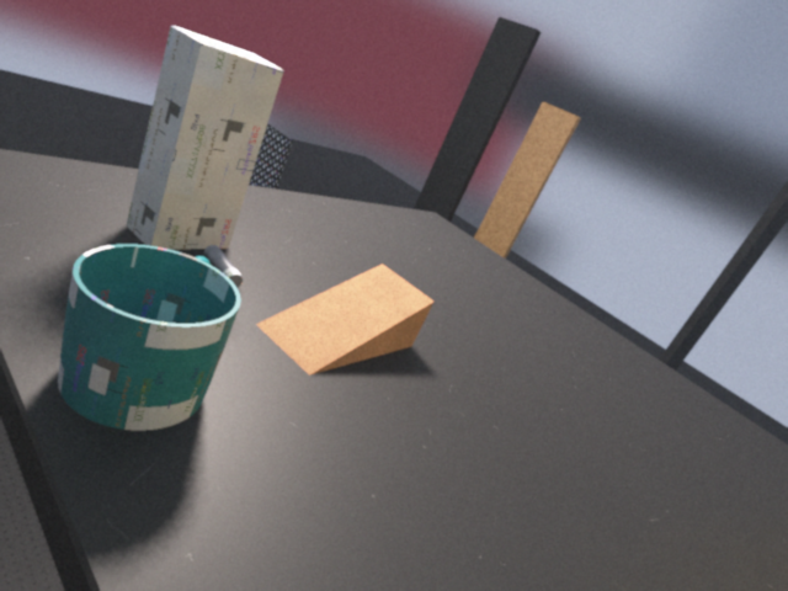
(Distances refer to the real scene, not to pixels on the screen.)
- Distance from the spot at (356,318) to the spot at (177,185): 17.8 centimetres
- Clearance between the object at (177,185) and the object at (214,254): 1.5 centimetres
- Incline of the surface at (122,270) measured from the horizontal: 89 deg
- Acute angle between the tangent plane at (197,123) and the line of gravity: 0 deg
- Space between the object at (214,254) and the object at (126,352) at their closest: 7.1 centimetres
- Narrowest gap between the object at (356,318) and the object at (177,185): 11.5 centimetres
